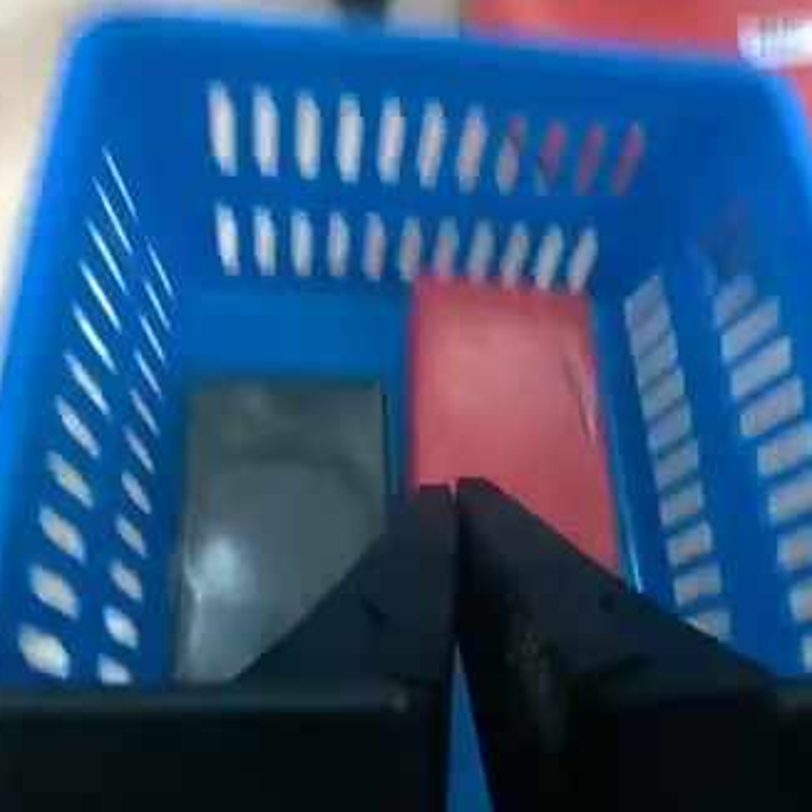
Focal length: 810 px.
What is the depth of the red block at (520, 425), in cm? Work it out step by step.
Real span ≈ 3.8 cm
Edge pixels: (410, 425), (604, 425)
Span in the image = 604 - 410 = 194 px
Distance = focal length * real span / span in the image = 810 * 3.8 / 194 = 15.9 cm
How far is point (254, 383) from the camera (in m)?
0.15
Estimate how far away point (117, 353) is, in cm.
12.3
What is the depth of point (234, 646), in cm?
12.6
